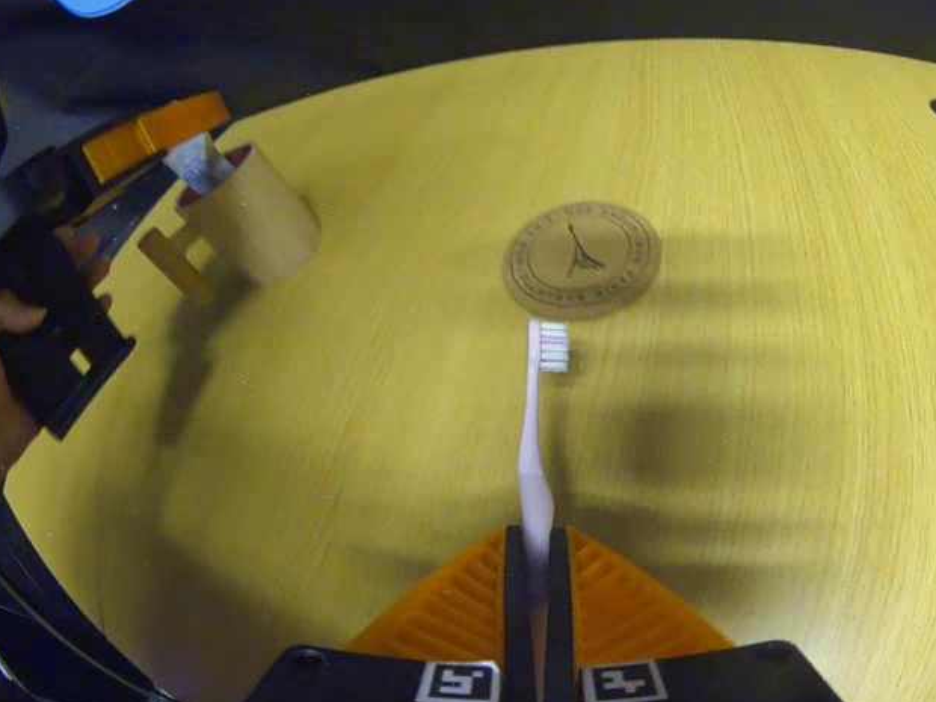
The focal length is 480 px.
Input: In an unaltered print of this photo, which half, right or left, should you tell a friend to check for the cup?
Output: Left.
Input: Would pulling the cup to the left bring it closer to the centre of the photo?
Output: No.
